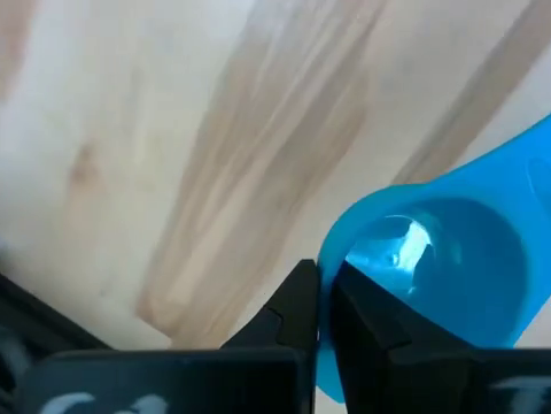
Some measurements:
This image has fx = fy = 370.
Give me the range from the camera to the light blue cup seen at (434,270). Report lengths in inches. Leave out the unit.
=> 4.7
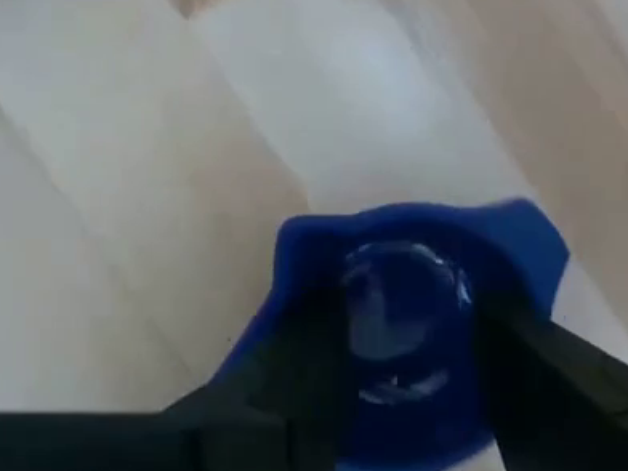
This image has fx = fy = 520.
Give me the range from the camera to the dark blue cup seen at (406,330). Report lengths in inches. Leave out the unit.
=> 3.8
